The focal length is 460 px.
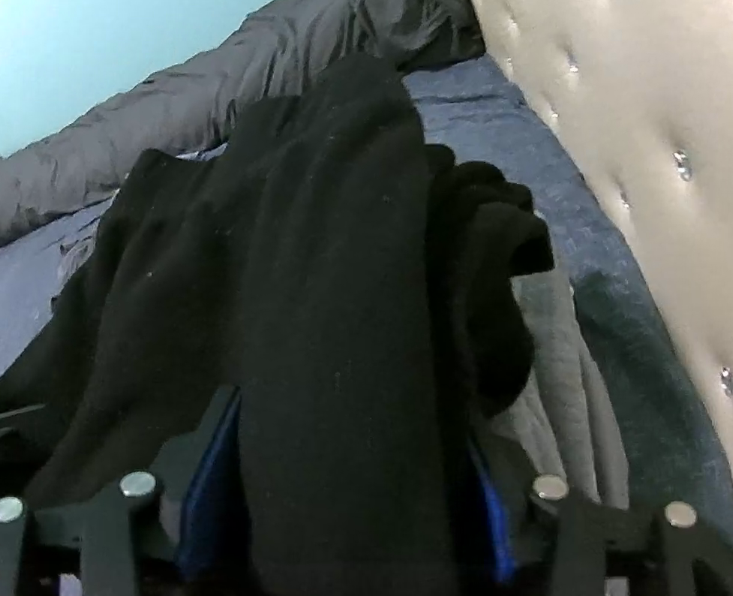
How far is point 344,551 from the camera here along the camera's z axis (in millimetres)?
78

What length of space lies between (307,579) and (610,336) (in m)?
0.32

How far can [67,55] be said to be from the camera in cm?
106.6

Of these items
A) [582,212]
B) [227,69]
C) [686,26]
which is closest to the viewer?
[686,26]

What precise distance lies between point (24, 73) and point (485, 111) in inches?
57.19

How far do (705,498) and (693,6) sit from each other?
28.4 centimetres

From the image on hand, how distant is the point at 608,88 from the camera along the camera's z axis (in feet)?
0.99

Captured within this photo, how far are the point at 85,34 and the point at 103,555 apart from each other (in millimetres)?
1513

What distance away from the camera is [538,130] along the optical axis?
0.54 m

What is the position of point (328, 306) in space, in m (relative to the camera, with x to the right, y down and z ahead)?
(-0.009, 0.002, 0.108)

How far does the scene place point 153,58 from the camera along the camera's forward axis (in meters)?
1.11

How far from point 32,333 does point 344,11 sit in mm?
843

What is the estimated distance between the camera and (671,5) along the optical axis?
16.8 centimetres

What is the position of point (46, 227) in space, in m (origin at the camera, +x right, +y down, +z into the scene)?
(-0.863, -0.183, 1.020)

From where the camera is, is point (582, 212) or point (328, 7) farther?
point (328, 7)

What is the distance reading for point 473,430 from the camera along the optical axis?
9.6cm

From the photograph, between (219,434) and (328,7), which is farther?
(328,7)

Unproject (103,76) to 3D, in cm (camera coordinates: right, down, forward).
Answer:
(-80.3, -67.9, 113.0)

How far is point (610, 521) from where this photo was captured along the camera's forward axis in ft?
0.23

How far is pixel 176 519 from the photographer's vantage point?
0.07 m

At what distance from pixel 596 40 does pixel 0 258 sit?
1.45m

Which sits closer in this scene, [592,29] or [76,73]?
[592,29]

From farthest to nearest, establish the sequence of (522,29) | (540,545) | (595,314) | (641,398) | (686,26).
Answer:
(522,29) → (595,314) → (641,398) → (686,26) → (540,545)
